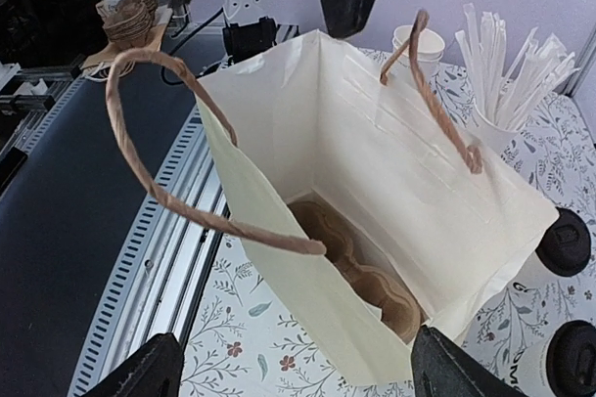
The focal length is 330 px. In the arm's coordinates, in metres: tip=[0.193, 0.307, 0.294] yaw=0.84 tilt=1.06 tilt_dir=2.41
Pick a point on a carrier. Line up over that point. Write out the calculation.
Carrier: at (349, 268)
Spot straight below the gripper: (298, 377)
Gap right in the image ≈ 0.062 m
Gap up in the image ≈ 0.117 m
Image right, in the arm's axes = (cos(yaw), sin(yaw)) = (cos(0.84), sin(0.84)) = (0.667, 0.745)
Image up, in the arm's axes = (-sin(yaw), cos(yaw)) = (-0.745, 0.667)
Move = gap right × image right + gap up × image up = 0.062 × (0.667, 0.745) + 0.117 × (-0.745, 0.667) = (-0.046, 0.124) m
Target = tip + move = (0.193, 0.307) + (-0.046, 0.124) = (0.147, 0.431) m
Length of the move = √((-0.046)² + 0.124²) = 0.132 m
Lined up before the move (within 0.02 m)? 0.132 ≥ 0.02, so no
